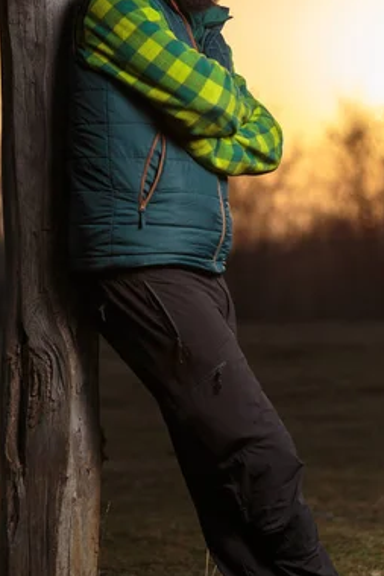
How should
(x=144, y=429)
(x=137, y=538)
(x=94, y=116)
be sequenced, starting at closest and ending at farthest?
1. (x=94, y=116)
2. (x=137, y=538)
3. (x=144, y=429)

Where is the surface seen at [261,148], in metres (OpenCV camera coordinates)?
(0.21, -0.43, 3.65)

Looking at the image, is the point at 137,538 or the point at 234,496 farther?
the point at 137,538

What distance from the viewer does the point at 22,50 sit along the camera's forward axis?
12.2 ft

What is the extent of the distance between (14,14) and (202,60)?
668mm

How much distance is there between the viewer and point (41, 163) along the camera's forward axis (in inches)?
147

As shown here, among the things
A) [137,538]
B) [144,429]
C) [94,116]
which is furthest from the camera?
[144,429]

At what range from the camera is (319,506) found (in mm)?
7299

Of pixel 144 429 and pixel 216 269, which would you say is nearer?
pixel 216 269

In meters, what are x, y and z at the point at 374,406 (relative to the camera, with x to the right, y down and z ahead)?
(2.00, 1.30, 13.06)

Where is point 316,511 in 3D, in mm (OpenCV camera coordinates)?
(748, 1342, 7139)

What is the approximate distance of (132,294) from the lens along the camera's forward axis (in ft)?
11.5

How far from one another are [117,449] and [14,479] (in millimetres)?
6797

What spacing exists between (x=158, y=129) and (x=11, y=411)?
102 cm

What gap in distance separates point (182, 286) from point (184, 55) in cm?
67

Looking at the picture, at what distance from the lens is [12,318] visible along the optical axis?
3792 millimetres

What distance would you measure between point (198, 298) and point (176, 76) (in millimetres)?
650

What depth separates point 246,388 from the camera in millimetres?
3505

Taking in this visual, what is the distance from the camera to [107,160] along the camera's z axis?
340 centimetres

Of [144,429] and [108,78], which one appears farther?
[144,429]

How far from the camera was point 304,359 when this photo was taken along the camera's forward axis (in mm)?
17469

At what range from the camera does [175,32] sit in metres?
3.63

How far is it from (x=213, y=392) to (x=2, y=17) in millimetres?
1364
